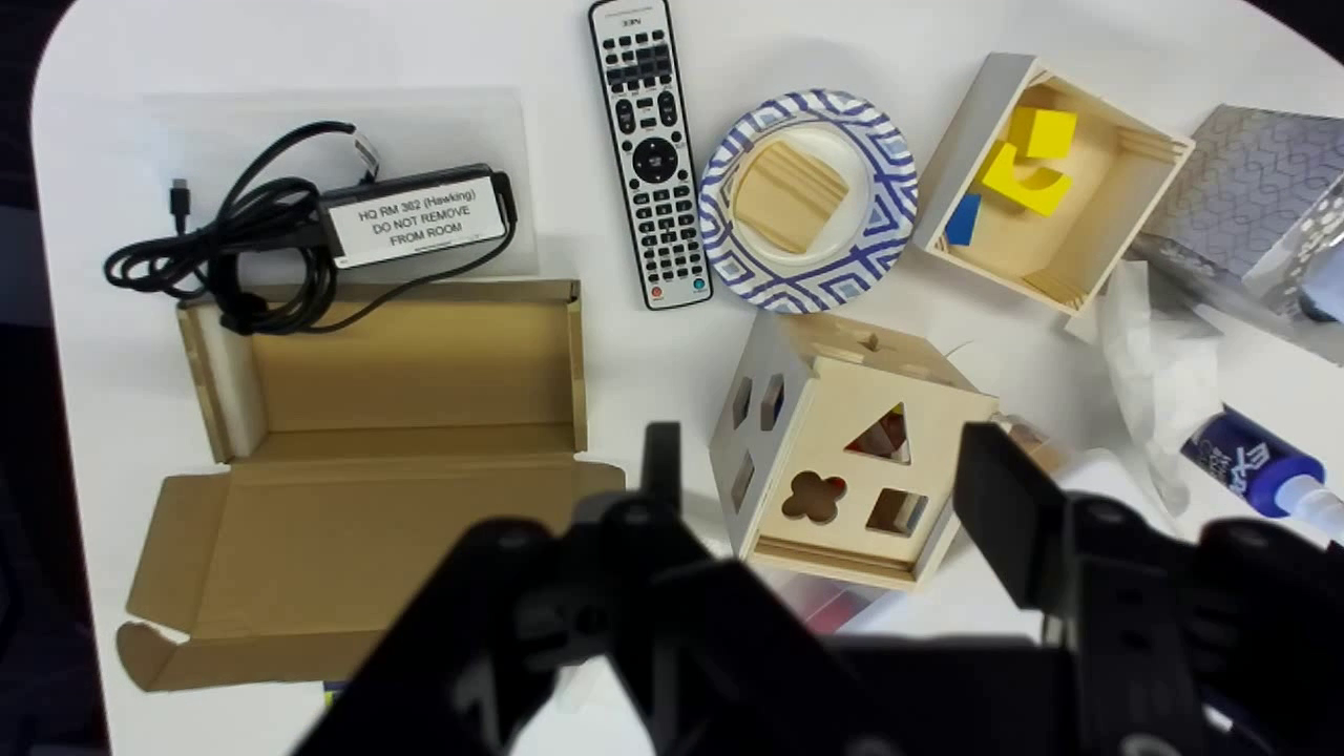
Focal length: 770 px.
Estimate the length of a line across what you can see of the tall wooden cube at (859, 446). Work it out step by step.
Physical span ≈ 19.1 cm
Edge pixels: (825, 576), (891, 330)
Apparent span = √((891 - 825)² + (576 - 330)²) = 255 px
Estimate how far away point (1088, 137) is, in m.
0.552
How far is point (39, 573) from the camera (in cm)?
128.7
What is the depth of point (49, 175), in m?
0.495
